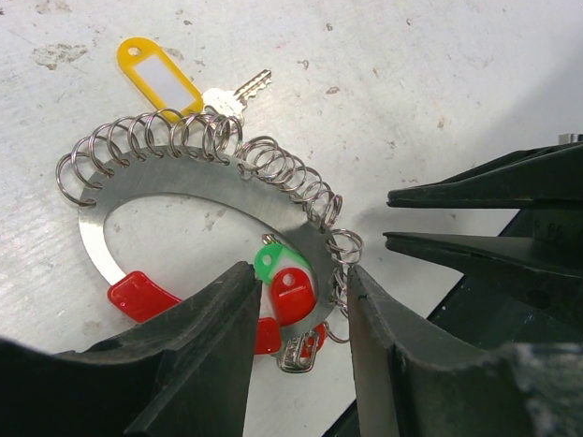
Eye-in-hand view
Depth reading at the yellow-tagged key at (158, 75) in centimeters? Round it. 20 cm
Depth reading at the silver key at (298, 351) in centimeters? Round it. 21 cm
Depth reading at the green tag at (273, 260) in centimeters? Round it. 21 cm
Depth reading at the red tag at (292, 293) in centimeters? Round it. 21 cm
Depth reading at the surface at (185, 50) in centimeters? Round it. 21 cm
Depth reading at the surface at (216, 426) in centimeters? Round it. 9 cm
